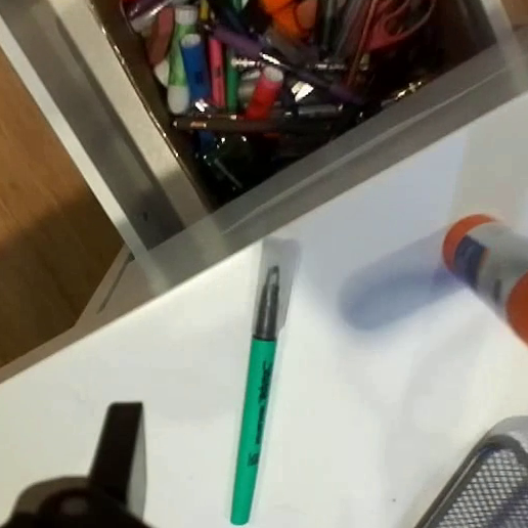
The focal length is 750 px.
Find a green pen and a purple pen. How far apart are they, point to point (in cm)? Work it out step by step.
Green pen: at (266, 315), depth ~ 31.7 cm
Purple pen: at (244, 44), depth ~ 56.9 cm
Offset across the image ~ 21.6 cm
Depth offset = 56.9 - 31.7 = 25.2 cm
Straight-line distance = sqrt(offset across the image**2 + depth offset**2) = sqrt(21.6**2 + 25.2**2) = 33.2 cm
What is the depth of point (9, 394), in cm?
33.9
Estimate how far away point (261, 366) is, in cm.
32.3
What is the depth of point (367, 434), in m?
0.335
